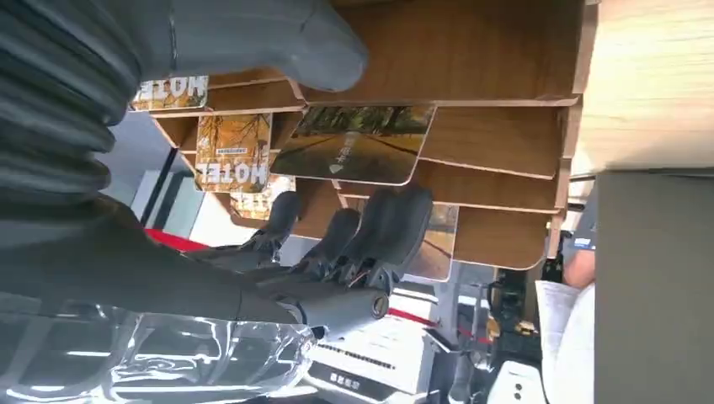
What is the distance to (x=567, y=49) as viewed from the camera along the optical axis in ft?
0.37

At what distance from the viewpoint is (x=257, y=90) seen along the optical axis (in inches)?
6.42

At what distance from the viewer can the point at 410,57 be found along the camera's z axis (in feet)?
0.43

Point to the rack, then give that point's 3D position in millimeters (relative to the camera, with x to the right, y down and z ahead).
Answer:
(505, 50), at (49, -51, 121)

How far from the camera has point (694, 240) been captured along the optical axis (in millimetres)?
254

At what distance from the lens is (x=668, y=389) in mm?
205

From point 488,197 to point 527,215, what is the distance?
1.23 inches

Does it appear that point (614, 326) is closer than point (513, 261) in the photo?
No

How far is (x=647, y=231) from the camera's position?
268mm

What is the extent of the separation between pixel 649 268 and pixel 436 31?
0.24m

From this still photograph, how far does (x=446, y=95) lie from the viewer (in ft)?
0.40

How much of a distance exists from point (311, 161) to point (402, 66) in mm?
47

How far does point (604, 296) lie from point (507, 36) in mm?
210

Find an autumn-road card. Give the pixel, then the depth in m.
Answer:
[357,143], 0.125 m

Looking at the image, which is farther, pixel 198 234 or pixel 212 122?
pixel 198 234

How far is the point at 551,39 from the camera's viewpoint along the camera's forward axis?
117 mm

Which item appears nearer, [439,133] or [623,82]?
[439,133]

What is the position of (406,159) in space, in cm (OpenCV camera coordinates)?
(1.5, -1.4, 11.6)

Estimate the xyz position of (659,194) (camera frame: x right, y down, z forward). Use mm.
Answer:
(238, -8, 284)
